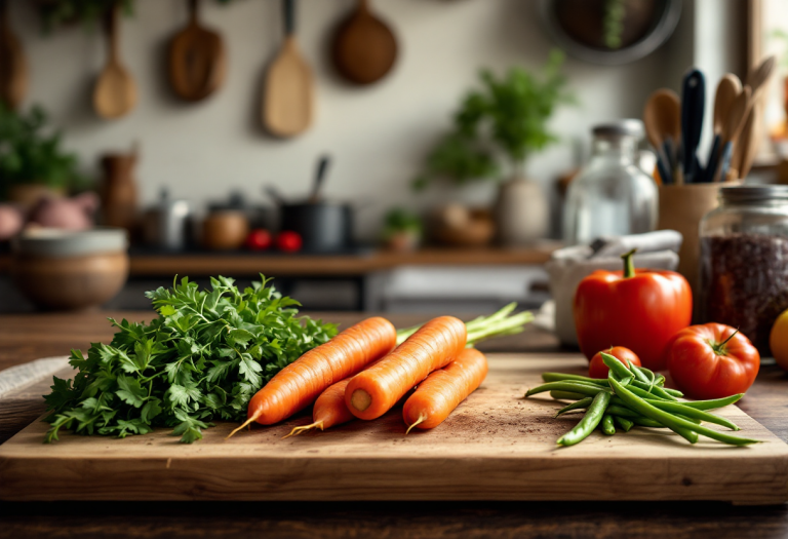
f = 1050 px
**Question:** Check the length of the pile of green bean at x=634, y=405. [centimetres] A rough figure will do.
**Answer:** 17cm

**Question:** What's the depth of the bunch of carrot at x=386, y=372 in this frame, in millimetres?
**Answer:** 768mm

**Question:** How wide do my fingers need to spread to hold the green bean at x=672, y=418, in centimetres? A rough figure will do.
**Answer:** 1cm

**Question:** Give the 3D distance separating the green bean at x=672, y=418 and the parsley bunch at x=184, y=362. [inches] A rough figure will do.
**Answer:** 14in

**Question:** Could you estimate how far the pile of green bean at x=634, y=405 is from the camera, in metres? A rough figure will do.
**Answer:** 0.74m

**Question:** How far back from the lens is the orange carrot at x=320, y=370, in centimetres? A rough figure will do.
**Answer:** 81cm

